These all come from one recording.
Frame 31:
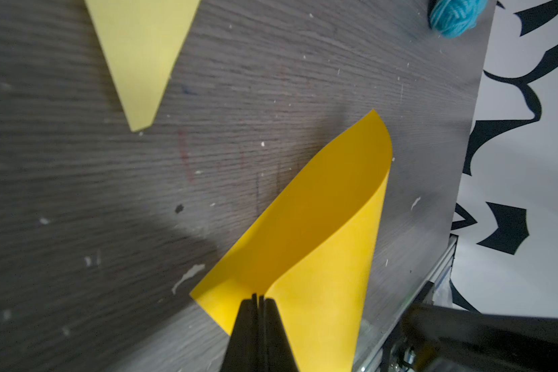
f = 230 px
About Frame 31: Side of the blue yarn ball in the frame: right.
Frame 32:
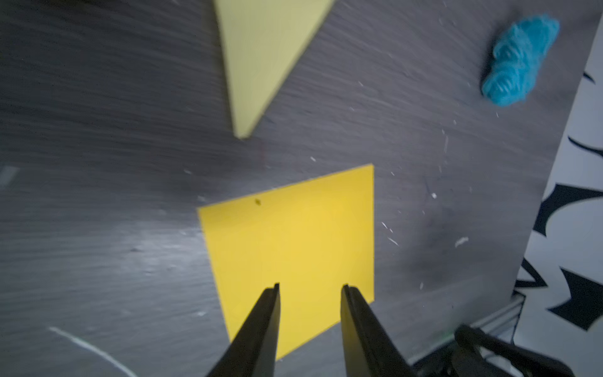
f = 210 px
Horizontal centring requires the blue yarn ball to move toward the left.
